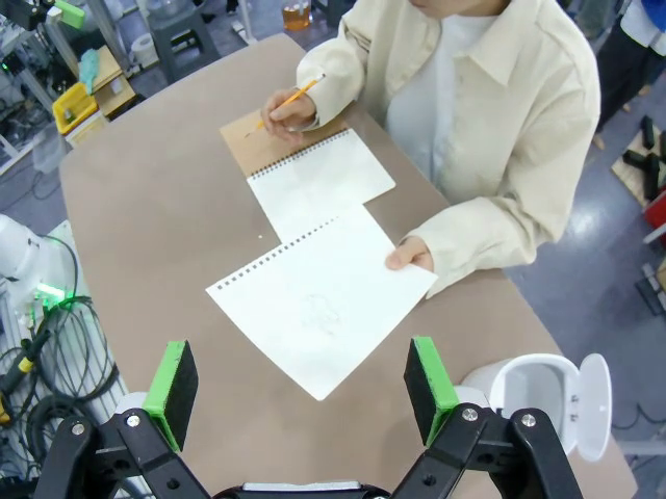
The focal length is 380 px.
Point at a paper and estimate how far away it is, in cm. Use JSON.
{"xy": [331, 177], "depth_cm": 61.6}
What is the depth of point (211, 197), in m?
0.611
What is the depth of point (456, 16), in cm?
43.4
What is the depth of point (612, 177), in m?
1.638
